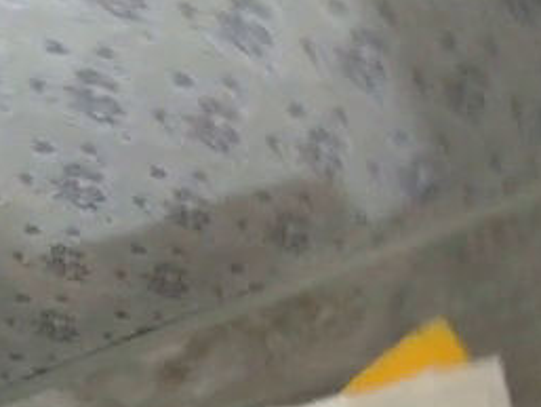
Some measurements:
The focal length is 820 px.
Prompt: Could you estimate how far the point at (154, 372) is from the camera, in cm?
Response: 69.9 centimeters

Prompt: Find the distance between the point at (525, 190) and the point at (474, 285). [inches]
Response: 3.8 inches

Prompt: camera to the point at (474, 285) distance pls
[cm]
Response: 61.4 centimeters

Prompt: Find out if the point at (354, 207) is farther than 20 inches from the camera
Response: yes

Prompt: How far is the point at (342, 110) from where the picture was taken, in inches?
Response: 23.6 inches

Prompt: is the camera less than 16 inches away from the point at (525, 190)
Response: no

